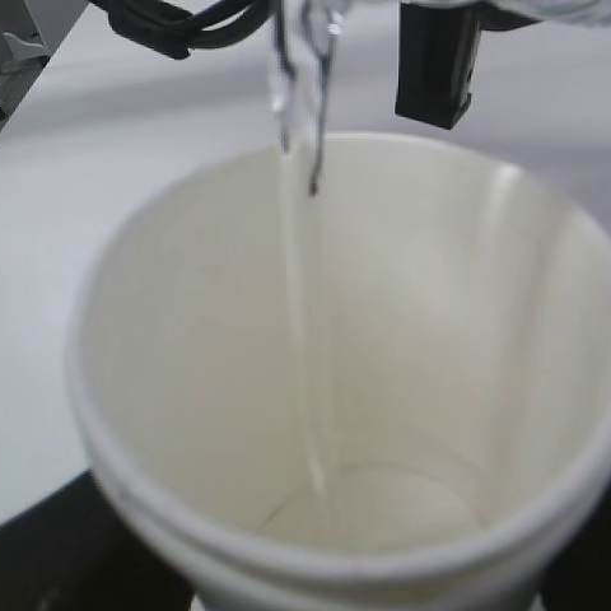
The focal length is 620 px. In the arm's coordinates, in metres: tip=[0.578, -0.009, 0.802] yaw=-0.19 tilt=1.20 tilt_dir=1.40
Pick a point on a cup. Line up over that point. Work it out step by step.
Cup: pixel (437, 476)
Where the gripper would land: (375, 512)
Error right in the image ≈ 0.016 m
Error up in the image ≈ 0.007 m
Image right, in the arm's axes = (cos(yaw), sin(yaw)) = (cos(-0.19), sin(-0.19)) = (0.982, -0.189)
Image up, in the arm's axes = (-sin(yaw), cos(yaw)) = (0.189, 0.982)
Move = error right × image right + error up × image up = 0.016 × (0.982, -0.189) + 0.007 × (0.189, 0.982) = (0.017, 0.004) m
Goal = tip + move = (0.578, -0.009) + (0.017, 0.004) = (0.595, -0.005) m
Length of the move = √(0.017² + 0.004²) = 0.017 m
Lined up before moving (within 0.02 m)? 0.017 < 0.02, so yes
